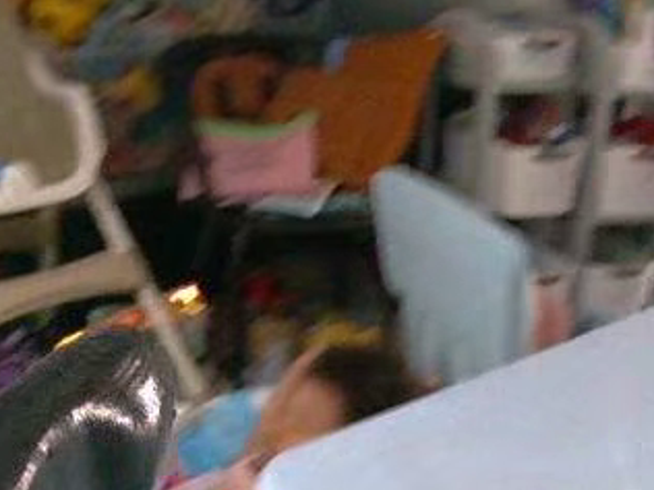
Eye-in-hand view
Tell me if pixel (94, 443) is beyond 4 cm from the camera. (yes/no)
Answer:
yes
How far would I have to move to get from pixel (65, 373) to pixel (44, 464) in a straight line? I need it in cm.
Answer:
1.5 cm
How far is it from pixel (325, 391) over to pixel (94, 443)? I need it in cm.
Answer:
91.0 cm
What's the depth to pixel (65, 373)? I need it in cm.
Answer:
8.3 cm
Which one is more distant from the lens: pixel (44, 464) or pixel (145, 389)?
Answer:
pixel (145, 389)
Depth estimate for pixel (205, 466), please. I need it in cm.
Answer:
102.4 cm
